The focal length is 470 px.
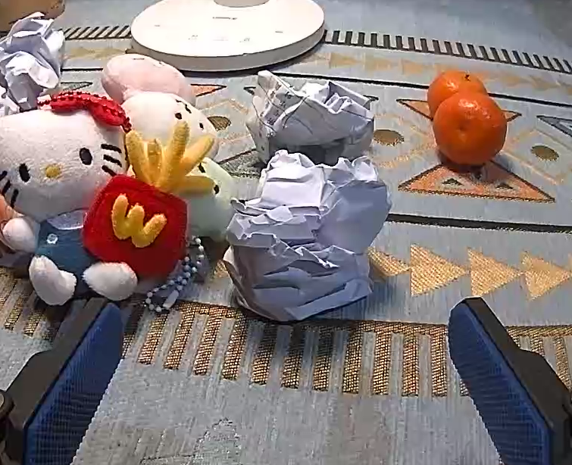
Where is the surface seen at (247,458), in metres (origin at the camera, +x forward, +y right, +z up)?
(0.140, -0.012, -0.074)

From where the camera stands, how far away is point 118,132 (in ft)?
0.581

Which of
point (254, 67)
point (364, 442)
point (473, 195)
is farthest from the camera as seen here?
point (254, 67)

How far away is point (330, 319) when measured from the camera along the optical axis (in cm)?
17.7

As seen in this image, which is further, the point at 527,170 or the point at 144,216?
the point at 527,170

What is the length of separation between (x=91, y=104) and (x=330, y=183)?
0.330 feet

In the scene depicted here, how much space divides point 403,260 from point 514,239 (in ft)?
0.193

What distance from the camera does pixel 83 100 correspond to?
17.0 centimetres

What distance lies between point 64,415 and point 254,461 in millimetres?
79

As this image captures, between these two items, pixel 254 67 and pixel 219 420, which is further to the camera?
pixel 254 67

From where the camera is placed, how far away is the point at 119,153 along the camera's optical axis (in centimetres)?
17.5

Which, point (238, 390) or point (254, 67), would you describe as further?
point (254, 67)

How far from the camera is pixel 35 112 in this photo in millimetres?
166

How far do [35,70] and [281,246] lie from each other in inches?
8.32

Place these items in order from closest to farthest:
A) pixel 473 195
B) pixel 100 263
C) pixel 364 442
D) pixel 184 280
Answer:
1. pixel 364 442
2. pixel 100 263
3. pixel 184 280
4. pixel 473 195

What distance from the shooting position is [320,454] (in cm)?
14.1

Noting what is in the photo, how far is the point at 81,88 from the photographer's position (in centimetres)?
30.3

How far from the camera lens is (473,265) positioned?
19.5 centimetres

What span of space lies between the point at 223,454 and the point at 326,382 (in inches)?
1.72

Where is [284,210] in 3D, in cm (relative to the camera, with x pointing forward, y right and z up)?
(15.1, 0.0, 0.7)

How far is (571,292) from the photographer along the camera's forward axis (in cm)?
18.2

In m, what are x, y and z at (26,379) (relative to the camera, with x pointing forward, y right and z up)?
(0.078, -0.050, -0.030)

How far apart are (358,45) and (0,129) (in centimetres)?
27.7
